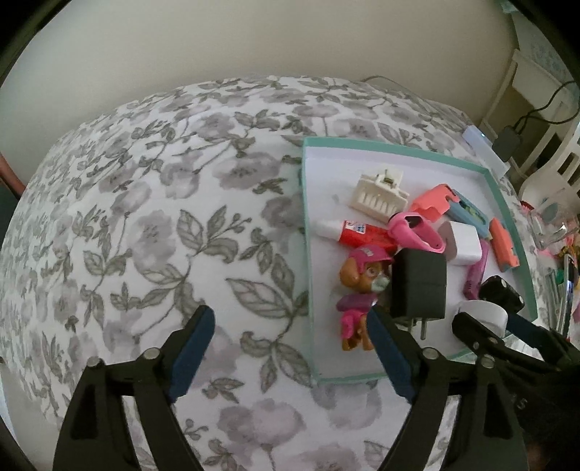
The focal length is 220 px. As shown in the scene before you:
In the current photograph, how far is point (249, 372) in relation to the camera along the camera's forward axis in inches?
6.18

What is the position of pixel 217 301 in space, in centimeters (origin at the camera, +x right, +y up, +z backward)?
(-6.2, -4.5, -18.2)

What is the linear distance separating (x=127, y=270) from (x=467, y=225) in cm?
36.2

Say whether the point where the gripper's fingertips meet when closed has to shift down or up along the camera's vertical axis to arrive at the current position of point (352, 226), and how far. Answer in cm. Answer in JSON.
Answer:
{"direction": "up", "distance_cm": 5.4}

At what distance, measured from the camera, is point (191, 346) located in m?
0.077

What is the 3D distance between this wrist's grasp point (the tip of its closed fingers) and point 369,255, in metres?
0.071

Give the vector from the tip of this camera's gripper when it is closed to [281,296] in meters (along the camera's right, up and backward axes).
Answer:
(-0.006, -0.005, -0.054)

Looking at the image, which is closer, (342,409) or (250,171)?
(342,409)

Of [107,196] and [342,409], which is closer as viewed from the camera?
[342,409]

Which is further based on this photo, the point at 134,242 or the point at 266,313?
the point at 134,242

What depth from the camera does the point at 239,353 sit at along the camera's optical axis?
0.164 metres

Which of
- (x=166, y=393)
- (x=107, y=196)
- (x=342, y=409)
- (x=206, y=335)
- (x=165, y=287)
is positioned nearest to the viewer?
(x=166, y=393)

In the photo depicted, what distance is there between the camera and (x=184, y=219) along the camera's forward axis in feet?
0.709

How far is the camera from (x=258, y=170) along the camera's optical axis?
0.241 m

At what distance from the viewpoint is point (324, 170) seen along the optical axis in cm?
23.7

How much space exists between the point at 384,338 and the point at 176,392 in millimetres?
86

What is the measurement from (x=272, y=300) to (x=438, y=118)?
0.465 metres

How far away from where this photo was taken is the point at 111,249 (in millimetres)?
201

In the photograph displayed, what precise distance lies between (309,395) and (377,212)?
17.5cm

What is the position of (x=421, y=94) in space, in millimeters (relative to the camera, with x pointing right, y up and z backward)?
(327, 380, -377)

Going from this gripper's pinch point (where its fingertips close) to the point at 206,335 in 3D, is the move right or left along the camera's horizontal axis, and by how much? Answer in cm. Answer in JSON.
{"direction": "left", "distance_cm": 3.8}

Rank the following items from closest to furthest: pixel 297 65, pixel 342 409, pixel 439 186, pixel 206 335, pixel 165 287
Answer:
pixel 206 335, pixel 342 409, pixel 165 287, pixel 439 186, pixel 297 65

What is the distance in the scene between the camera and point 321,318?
0.174m

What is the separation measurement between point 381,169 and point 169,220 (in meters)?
0.251

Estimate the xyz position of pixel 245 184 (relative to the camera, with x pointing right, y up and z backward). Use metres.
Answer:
(-0.047, 0.071, -0.233)

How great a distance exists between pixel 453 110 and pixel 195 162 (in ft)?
1.868

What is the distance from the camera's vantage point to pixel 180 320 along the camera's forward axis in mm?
173
